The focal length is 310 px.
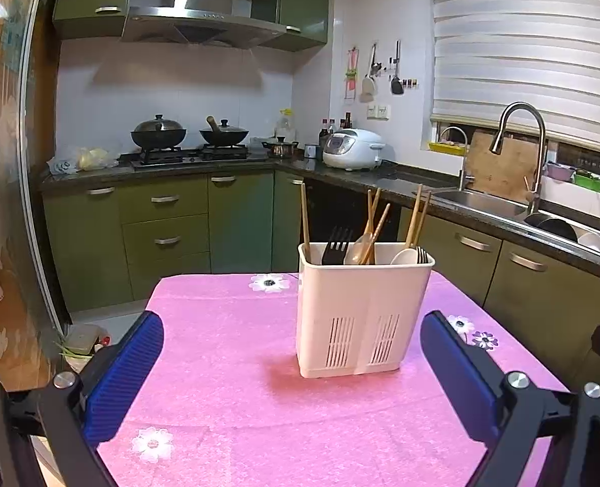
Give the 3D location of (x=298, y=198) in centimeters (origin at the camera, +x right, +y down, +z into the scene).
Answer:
(-0.9, -23.2, 160.8)

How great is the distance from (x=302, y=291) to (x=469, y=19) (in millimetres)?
1723

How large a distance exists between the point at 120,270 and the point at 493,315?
1647 mm

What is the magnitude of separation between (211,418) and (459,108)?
1683 mm

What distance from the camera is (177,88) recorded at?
1.736 meters

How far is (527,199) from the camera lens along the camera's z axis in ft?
3.161

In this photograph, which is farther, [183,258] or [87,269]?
[183,258]

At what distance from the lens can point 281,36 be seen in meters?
1.714

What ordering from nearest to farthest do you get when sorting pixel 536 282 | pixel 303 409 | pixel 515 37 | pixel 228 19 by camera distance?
pixel 303 409 → pixel 536 282 → pixel 515 37 → pixel 228 19

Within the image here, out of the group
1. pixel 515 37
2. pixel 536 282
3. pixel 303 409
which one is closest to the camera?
pixel 303 409

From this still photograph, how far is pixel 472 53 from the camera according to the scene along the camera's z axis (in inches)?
47.41

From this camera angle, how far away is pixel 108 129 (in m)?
1.567

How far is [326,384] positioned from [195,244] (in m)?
1.419

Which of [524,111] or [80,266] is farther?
[80,266]

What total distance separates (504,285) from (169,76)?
2.095m

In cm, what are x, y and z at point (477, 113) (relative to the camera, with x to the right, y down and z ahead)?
(90.5, -64.2, 129.0)

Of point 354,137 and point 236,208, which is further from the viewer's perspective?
point 236,208

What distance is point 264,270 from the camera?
1973 mm

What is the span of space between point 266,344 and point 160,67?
6.368 ft

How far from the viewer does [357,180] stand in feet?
4.175

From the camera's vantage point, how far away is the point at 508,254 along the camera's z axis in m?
0.761

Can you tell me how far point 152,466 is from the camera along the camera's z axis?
211 mm

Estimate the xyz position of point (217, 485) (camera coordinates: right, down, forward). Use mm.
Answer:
(-71, 218, 208)
